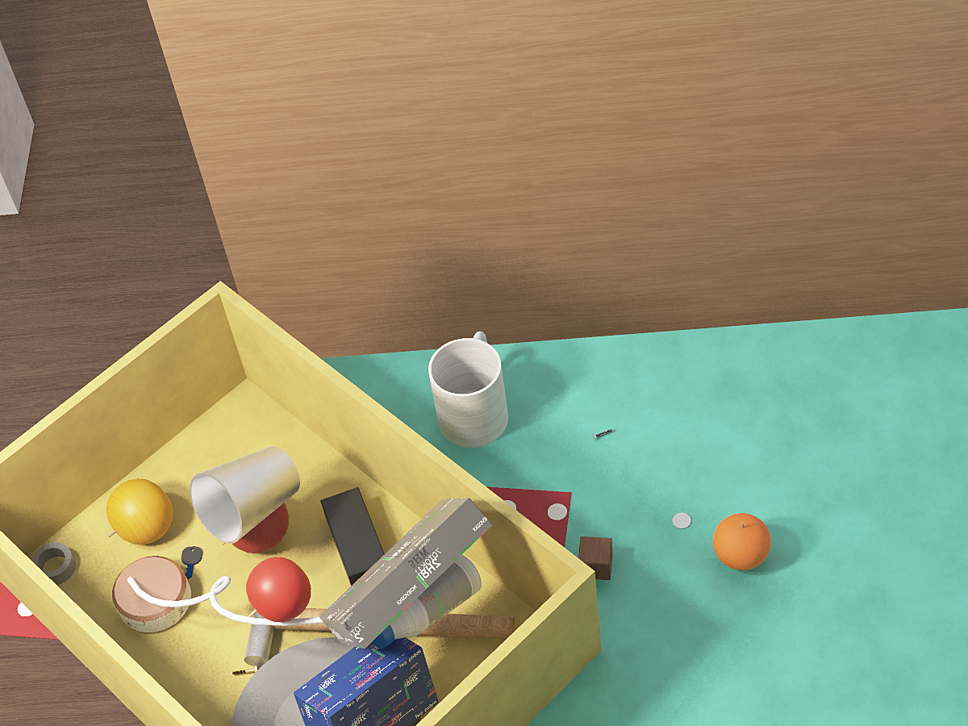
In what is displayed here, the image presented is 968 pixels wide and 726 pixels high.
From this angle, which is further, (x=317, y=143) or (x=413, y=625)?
(x=317, y=143)

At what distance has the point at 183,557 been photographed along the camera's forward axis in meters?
2.102

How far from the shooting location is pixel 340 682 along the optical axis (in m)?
1.863

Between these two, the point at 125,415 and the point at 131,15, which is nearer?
the point at 125,415

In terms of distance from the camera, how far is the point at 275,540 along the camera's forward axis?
2.064 m

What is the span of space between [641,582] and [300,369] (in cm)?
46.0

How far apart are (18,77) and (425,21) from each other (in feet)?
5.234

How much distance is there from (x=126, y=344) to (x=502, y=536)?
139.9 centimetres

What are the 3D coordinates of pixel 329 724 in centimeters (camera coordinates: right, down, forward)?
(-15.6, 36.7, 183.2)

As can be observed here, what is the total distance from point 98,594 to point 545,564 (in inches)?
21.45

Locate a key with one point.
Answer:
[191, 558]

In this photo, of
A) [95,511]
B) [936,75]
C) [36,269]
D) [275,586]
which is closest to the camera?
[275,586]

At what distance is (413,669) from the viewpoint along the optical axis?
1.883 meters

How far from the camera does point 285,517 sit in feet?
6.779

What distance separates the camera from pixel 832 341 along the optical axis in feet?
7.268

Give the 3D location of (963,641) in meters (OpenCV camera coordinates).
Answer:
(0.518, 0.301, 1.953)

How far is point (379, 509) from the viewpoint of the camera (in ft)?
6.961

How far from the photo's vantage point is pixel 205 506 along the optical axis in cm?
201.6
